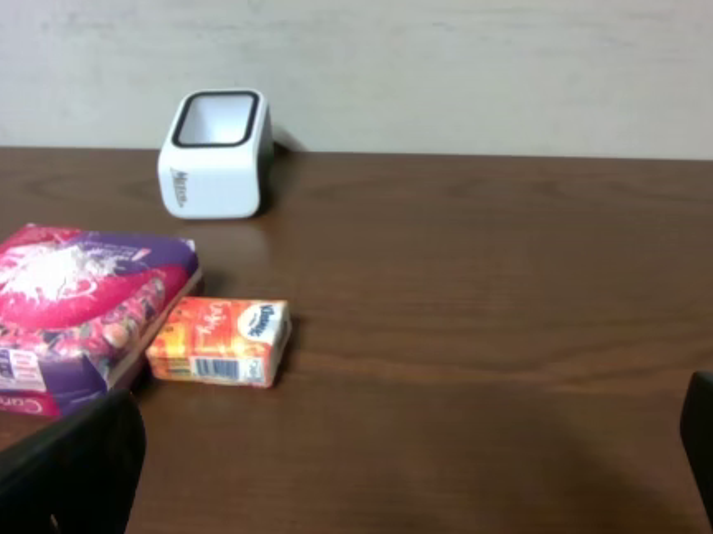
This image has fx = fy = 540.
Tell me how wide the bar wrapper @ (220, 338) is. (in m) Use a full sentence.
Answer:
Side to side, the width of the bar wrapper @ (220, 338) is about 0.050 metres.
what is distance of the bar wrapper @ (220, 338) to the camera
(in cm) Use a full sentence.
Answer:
The camera sees the bar wrapper @ (220, 338) at a depth of 30.6 centimetres.
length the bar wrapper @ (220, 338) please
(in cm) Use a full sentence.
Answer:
Judging from the image, the bar wrapper @ (220, 338) is about 7.4 centimetres long.
